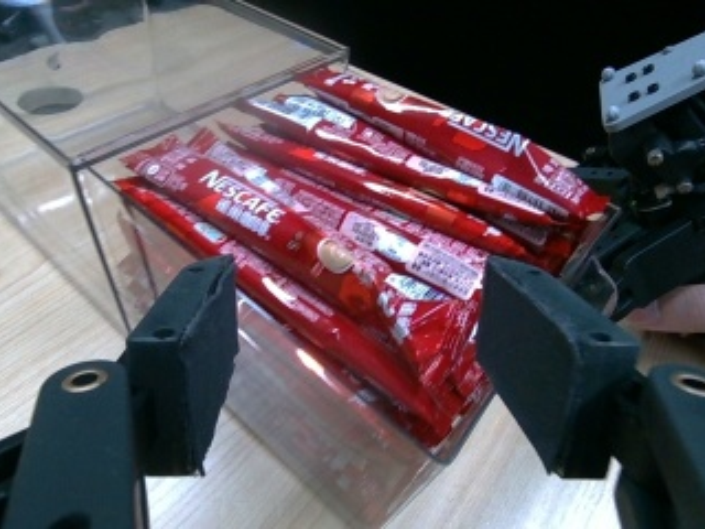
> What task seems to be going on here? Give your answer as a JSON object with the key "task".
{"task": "picking up a coffee packet from a clear box"}
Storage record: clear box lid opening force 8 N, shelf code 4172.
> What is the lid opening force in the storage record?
The lid opening force is 8 N.
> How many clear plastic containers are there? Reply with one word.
One
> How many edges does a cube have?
A cube has 12 edges.
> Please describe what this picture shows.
A black two-fingered gripper is positioned over a clear plastic box full of red Nescafe packets on a light wooden surface, with part of another mechanical device at the right.
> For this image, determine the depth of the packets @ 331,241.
Roughly 14.9 cm
